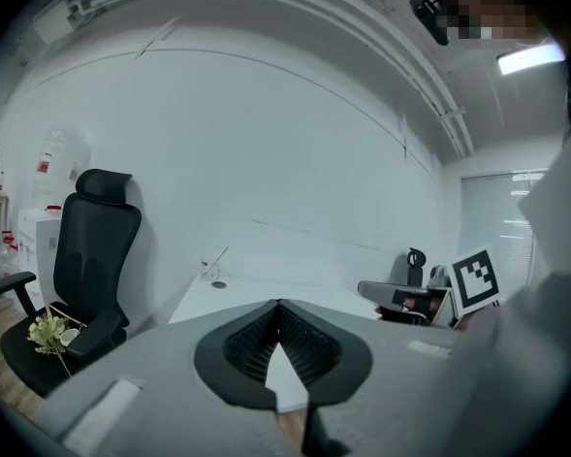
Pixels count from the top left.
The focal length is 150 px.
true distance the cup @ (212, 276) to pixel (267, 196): 469 millimetres
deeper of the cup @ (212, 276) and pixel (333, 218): pixel (333, 218)
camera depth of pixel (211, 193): 664 millimetres
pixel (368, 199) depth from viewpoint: 986 millimetres
